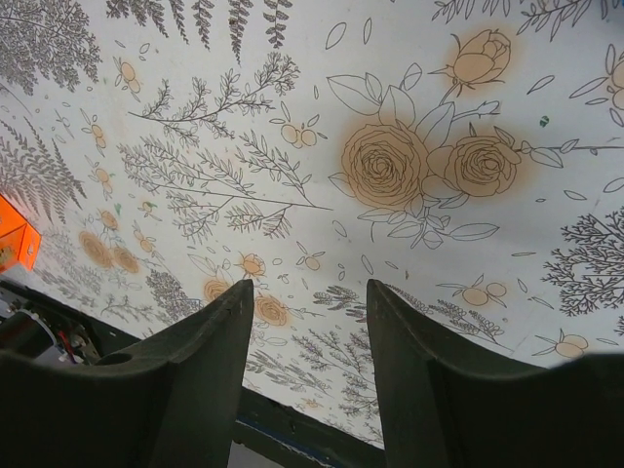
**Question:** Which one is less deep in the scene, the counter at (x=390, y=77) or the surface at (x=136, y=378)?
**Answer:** the surface at (x=136, y=378)

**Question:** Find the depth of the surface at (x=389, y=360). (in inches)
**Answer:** about 4.1 in

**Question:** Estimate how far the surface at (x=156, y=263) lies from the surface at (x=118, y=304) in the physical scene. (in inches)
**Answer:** about 4.6 in

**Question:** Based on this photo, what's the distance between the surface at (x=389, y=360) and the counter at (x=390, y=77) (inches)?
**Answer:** about 4.2 in

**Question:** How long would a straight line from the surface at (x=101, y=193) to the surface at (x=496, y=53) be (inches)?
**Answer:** about 10.9 in

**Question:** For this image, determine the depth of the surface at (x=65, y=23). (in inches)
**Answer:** about 8.5 in

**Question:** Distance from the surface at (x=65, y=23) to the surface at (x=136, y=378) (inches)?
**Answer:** about 9.6 in

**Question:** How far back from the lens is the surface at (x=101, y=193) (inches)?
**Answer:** about 11.4 in

